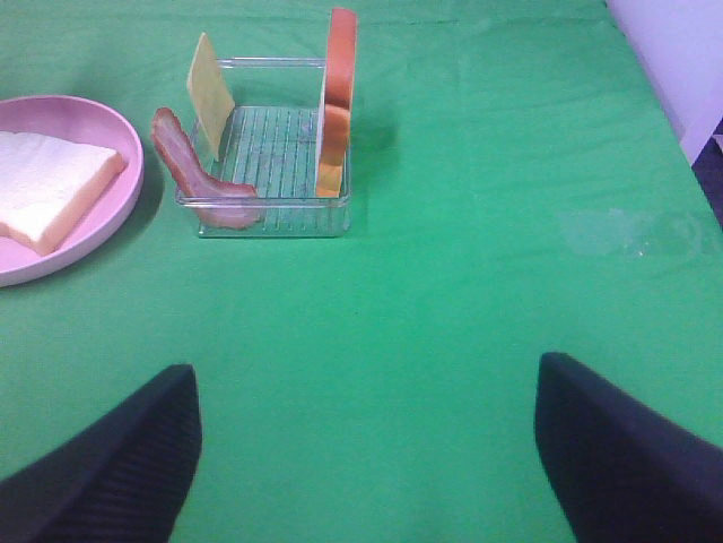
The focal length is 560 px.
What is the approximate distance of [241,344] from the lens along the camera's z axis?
15.61 inches

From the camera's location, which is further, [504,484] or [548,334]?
[548,334]

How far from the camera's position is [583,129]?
55.0 cm

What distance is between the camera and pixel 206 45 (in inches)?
19.86

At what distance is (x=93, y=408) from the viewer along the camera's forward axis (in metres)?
0.367

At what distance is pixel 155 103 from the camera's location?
0.567 metres

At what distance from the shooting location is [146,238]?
0.458m

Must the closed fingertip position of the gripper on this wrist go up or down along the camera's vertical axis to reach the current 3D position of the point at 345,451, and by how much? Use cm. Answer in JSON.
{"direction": "down", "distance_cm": 9.3}

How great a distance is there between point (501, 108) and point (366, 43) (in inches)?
6.97

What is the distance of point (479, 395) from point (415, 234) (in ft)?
0.472

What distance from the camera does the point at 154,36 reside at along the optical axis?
25.32 inches

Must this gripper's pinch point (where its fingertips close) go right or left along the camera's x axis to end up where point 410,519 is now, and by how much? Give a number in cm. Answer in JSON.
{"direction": "right", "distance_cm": 2.8}

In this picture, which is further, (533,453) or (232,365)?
(232,365)

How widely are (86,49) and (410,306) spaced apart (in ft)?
1.555

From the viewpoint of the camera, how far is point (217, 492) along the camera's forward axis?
33.5 centimetres

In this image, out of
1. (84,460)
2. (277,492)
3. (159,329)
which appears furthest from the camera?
(159,329)

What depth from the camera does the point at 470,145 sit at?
0.533m

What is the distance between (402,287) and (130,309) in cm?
20.1

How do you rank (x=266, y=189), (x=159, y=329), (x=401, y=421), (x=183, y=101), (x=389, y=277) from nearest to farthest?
1. (x=401, y=421)
2. (x=159, y=329)
3. (x=389, y=277)
4. (x=266, y=189)
5. (x=183, y=101)

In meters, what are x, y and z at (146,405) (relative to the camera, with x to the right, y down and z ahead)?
(-0.036, 0.026, 0.096)

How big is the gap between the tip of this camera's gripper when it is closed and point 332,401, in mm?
260

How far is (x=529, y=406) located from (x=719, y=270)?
0.202 meters

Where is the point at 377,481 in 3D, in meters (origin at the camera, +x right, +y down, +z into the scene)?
(0.010, 0.138, 0.340)

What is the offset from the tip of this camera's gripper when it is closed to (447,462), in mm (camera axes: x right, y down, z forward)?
(52, 98, 227)

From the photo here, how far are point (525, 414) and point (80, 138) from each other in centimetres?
44.9

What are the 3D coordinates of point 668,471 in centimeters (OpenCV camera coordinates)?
(4.0, 2.9, 7.5)
